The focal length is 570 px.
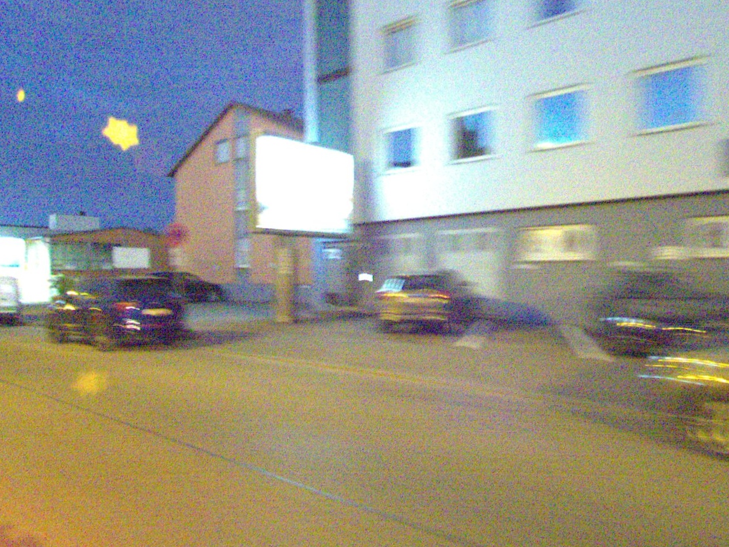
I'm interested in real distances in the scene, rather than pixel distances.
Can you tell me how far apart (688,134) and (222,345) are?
11.6 metres

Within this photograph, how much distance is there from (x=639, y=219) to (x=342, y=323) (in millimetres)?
8084

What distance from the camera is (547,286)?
1528 cm

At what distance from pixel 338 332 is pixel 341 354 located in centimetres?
290

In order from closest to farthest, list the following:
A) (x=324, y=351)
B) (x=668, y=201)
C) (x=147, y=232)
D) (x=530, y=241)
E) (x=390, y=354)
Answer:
1. (x=390, y=354)
2. (x=324, y=351)
3. (x=668, y=201)
4. (x=530, y=241)
5. (x=147, y=232)

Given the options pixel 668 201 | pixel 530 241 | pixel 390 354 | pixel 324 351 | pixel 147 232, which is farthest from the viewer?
pixel 147 232

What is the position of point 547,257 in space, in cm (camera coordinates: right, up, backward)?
(495, 42, -1530)

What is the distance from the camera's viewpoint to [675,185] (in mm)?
12923

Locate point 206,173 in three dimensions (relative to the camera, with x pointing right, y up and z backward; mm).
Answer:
(-9209, 5700, -33750)

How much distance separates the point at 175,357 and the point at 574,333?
8.33 m

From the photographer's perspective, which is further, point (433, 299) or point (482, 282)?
point (482, 282)

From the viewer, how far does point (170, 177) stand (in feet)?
120

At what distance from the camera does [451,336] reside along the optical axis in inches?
494

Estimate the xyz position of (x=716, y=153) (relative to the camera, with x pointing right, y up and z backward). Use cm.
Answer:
(777, 258, -1239)

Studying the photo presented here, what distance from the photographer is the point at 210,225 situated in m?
33.5

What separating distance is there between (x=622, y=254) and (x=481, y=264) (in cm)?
401

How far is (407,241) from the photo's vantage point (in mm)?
18528

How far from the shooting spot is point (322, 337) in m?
13.5

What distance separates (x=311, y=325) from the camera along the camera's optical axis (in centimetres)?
1575

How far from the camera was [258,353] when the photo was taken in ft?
38.9

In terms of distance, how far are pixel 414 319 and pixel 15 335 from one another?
11261 millimetres

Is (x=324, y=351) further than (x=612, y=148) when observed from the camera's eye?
No

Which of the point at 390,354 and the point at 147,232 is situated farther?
the point at 147,232
